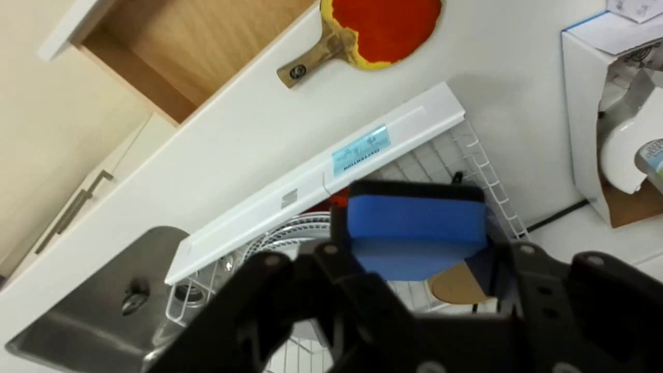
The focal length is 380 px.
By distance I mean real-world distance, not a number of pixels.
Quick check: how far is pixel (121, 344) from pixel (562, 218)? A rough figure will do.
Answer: roughly 140 cm
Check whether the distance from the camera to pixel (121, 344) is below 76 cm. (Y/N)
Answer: N
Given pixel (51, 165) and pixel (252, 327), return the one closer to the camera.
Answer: pixel (252, 327)
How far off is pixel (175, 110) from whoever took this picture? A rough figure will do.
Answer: roughly 72 cm
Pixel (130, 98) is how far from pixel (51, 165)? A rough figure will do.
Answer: roughly 53 cm
